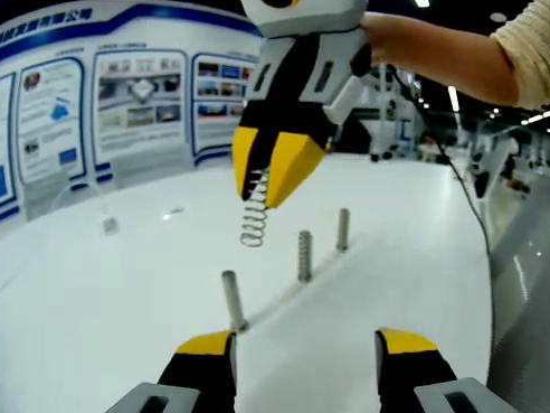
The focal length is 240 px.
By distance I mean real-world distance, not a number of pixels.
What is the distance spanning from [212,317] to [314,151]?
0.175 meters

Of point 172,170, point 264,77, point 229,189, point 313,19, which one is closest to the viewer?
point 313,19

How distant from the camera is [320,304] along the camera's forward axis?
215mm

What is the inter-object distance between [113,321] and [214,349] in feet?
0.619

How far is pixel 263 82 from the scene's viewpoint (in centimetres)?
15.4

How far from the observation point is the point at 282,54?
149 mm

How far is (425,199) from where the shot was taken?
1.817 feet

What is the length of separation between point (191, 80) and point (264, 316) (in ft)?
8.077

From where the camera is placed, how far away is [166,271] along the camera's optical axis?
0.929 ft

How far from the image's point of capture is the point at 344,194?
60.6cm

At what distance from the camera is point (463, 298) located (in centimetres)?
18.6

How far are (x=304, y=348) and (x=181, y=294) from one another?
14.8cm

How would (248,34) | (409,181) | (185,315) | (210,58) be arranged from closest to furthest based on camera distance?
1. (185,315)
2. (409,181)
3. (210,58)
4. (248,34)

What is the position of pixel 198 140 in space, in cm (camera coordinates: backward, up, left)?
(-229.2, 67.9, 79.5)

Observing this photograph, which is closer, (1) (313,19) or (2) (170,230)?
(1) (313,19)

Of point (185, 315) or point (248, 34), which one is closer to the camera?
point (185, 315)

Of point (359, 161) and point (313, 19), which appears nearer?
point (313, 19)

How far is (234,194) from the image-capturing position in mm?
653

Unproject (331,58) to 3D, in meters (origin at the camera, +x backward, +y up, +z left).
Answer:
(-0.128, 0.096, -0.033)

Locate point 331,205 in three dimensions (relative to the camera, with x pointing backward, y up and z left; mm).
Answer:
(-520, 3, -126)

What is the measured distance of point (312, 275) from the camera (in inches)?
10.45

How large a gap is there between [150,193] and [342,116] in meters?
0.784

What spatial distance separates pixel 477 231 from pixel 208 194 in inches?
26.71
